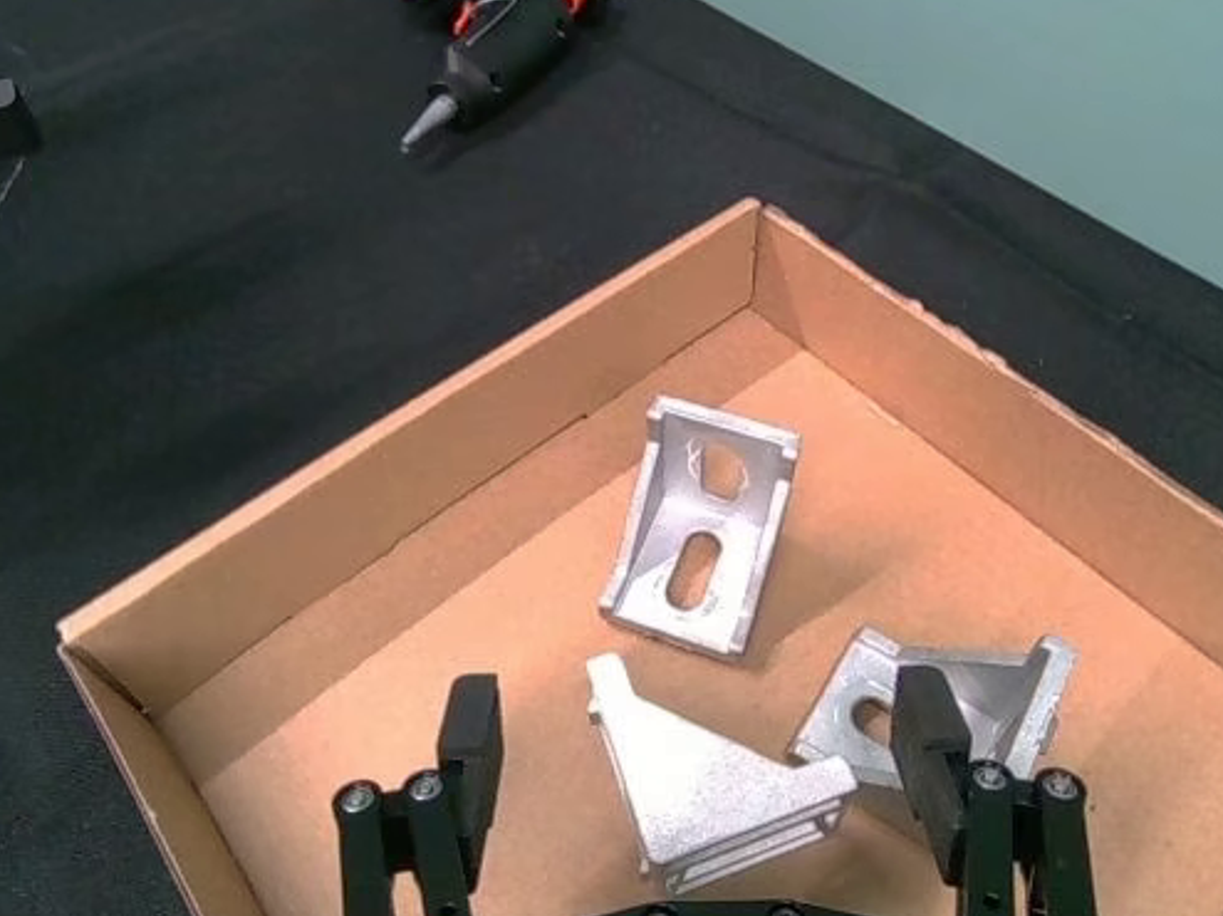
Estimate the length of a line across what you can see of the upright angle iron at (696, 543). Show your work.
Physical size ≈ 5.5 cm
Edges: (672, 640), (729, 414)
Apparent size = √((729 − 672)² + (640 − 414)²) = 233 px
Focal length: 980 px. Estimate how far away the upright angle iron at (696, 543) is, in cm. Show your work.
Distance from the camera = focal length × physical size / apparent size = 980 × 5.5 / 233 = 23.1 cm
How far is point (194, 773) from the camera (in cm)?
21.4
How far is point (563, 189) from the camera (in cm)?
34.2
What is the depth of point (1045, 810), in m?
0.129
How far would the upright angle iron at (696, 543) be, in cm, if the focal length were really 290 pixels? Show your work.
Distance from the camera = focal length × physical size / apparent size = 290 × 5.5 / 233 = 6.8 cm
